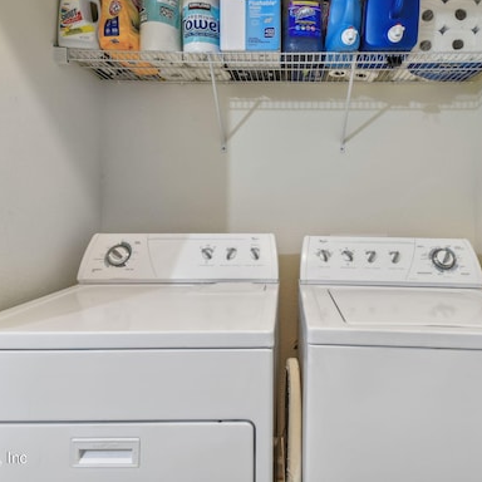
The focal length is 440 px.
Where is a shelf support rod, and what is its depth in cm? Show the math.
Pixel: (348, 104)
Edges: (342, 152), (354, 54)
Size in the image = √((354 − 342)² + (152 − 54)²) = 99 px
Physical size ≈ 39.5 cm
Distance from the camera = focal length × physical size / size in the image = 440 × 39.5 / 99 = 175.6 cm
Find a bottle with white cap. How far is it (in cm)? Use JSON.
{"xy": [345, 16], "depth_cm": 147.0}
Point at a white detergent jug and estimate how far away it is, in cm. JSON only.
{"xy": [78, 19], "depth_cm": 149.3}
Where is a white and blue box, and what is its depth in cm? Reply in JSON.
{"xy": [250, 14], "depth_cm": 149.1}
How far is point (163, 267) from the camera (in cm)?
157.2
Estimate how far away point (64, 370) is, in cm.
100.5
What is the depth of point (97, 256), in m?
1.59
